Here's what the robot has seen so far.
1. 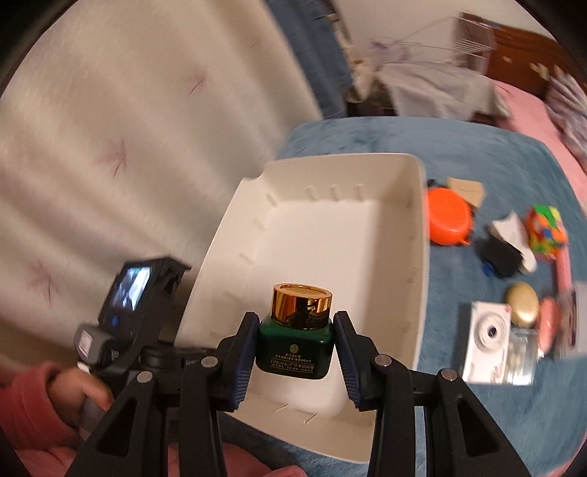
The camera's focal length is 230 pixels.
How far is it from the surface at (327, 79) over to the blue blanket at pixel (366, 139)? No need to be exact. roughly 35 cm
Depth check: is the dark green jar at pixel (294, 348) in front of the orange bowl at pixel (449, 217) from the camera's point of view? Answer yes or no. yes
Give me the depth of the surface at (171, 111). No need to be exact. roughly 24 cm
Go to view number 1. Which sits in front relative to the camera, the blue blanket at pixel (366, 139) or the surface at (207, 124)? the surface at (207, 124)
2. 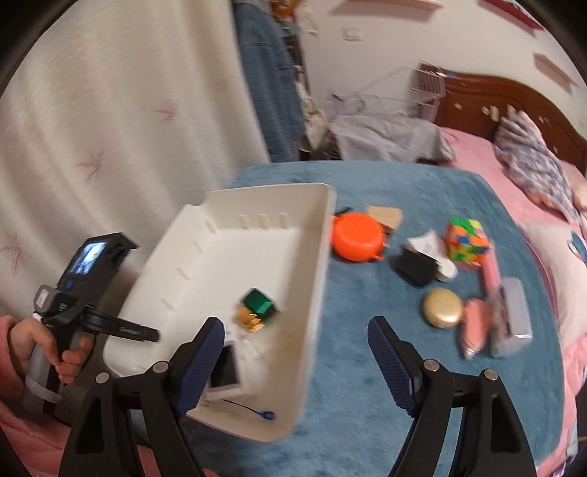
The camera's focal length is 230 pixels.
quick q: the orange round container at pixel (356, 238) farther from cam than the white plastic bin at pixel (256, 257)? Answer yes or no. no
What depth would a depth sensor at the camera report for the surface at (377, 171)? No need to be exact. roughly 48 cm
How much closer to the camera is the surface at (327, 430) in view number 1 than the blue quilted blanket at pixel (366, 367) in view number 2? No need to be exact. 5 cm
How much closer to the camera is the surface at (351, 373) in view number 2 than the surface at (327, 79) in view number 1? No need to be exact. 31 cm
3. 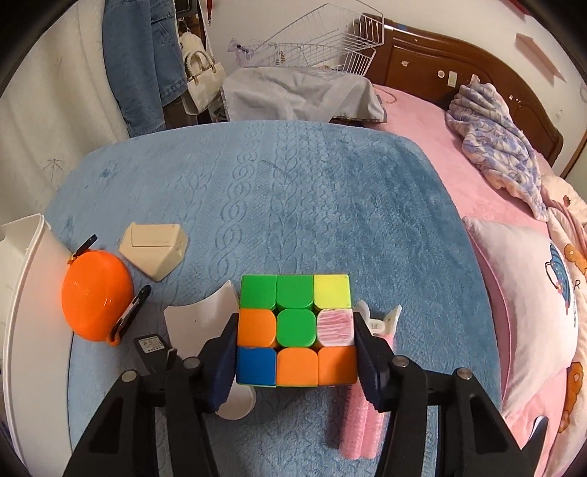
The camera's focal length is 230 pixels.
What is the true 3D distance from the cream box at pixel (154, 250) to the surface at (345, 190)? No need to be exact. roughly 19 cm
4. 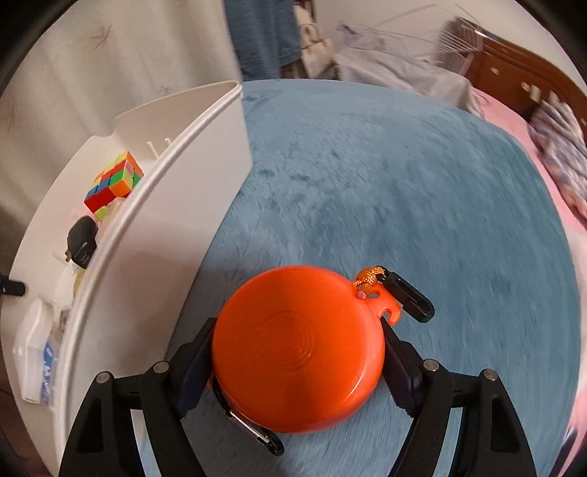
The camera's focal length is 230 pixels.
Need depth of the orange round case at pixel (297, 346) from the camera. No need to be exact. roughly 8 cm
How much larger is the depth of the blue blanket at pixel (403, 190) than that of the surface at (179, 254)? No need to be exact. roughly 5 cm
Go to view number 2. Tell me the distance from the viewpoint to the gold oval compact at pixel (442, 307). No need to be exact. roughly 23 cm
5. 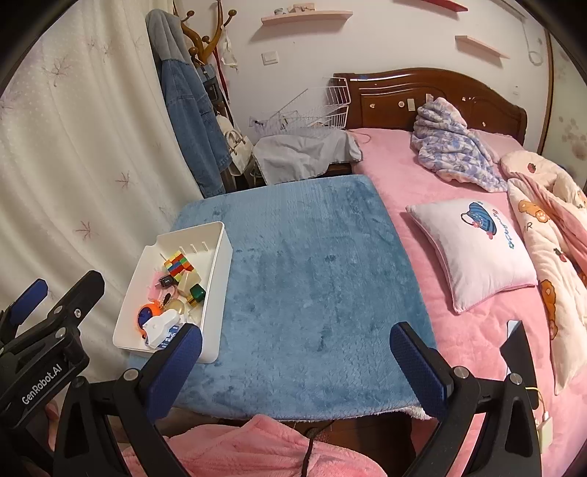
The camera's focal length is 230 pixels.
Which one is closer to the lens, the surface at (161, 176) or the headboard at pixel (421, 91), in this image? the surface at (161, 176)
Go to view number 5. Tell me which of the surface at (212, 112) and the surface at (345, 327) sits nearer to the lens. the surface at (345, 327)
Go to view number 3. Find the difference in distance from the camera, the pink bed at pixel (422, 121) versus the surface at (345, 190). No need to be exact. roughly 40 cm
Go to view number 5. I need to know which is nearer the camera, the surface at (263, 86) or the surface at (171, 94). the surface at (171, 94)
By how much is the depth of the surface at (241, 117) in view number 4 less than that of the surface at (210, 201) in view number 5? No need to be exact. 60 cm
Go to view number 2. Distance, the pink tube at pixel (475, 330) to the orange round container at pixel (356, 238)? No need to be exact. roughly 21 cm
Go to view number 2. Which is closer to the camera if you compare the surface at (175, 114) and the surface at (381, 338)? the surface at (381, 338)
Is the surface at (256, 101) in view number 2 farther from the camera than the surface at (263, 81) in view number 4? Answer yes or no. yes
